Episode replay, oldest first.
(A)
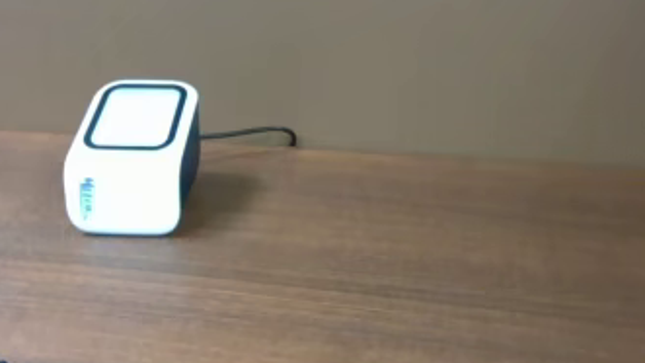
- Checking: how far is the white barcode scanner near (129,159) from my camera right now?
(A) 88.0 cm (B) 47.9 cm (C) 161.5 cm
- B
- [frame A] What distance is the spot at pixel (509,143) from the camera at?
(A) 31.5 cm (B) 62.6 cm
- B
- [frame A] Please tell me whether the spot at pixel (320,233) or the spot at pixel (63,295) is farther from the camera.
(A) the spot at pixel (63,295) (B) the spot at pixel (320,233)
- B
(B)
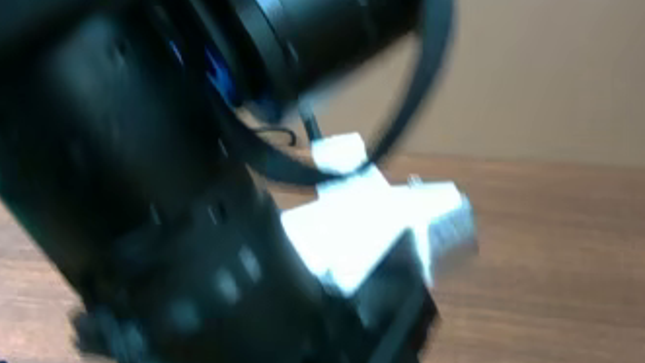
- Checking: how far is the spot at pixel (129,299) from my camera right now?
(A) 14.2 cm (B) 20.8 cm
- A
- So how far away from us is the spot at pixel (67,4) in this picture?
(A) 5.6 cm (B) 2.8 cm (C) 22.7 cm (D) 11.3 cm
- D
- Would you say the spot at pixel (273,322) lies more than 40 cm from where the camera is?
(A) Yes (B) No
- B
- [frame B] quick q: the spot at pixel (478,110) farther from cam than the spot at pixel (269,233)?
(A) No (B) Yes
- B
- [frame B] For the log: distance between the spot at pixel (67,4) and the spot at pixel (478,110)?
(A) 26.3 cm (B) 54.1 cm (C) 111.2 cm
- B
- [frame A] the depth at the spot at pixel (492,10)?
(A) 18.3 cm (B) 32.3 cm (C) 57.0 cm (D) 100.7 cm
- C
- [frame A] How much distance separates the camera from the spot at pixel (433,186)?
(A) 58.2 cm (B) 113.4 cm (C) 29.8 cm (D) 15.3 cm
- A
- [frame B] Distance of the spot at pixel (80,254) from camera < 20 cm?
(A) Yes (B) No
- A
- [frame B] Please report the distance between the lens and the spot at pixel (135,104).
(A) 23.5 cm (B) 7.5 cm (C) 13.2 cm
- C
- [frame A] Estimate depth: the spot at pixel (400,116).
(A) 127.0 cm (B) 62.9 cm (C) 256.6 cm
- B
